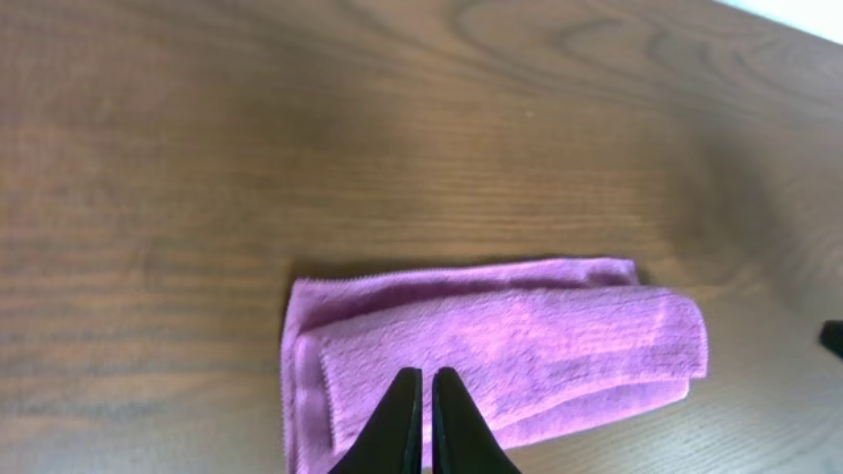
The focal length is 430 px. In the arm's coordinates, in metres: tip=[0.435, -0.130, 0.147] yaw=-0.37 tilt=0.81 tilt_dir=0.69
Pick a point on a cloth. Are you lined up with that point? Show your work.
Cloth: pixel (572, 344)
Going straight down, the gripper lands at: (290, 356)
Error right in the image: about 0.185 m
Error up in the image: about 0.006 m
Image right, in the arm's axes = (cos(yaw), sin(yaw)) = (cos(-0.37), sin(-0.37)) = (0.932, -0.362)
Image up, in the arm's axes = (-sin(yaw), cos(yaw)) = (0.362, 0.932)
Move = error right * image right + error up * image up = 0.185 * (0.932, -0.362) + 0.006 * (0.362, 0.932) = (0.175, -0.061) m
New position = tip + move = (0.435, -0.130) + (0.175, -0.061) = (0.610, -0.191) m
Length of the move = sqrt(0.175^2 + (-0.061)^2) = 0.185 m
Lined up (within 0.02 m)? 0.185 >= 0.02, so no
